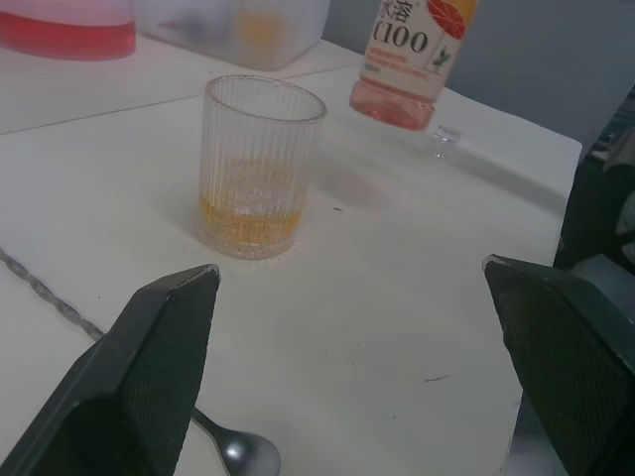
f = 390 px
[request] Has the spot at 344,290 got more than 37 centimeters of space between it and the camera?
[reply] no
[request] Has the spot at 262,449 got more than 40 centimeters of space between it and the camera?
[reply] no
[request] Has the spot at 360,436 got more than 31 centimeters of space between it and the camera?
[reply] no
